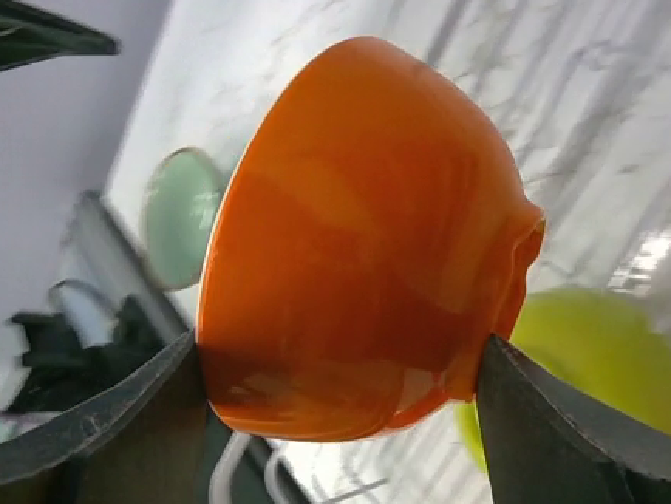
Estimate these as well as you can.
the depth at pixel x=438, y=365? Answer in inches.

5.5 in

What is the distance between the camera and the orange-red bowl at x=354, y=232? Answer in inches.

5.0 in

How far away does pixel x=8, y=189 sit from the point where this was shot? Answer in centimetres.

76.7 cm

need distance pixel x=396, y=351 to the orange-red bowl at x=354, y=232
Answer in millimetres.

29 mm

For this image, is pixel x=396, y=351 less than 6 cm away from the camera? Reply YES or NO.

NO

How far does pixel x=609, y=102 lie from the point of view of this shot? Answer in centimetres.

32.3 cm

